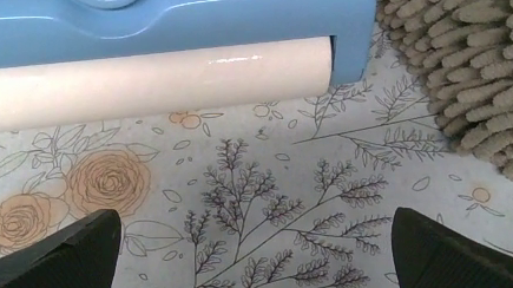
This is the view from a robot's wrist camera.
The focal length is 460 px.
To bring the tool in line with the grey chenille duster at <477, 24>, nudge it right.
The remaining forward travel before the fingers are even with the grey chenille duster at <477, 24> is 99 mm.
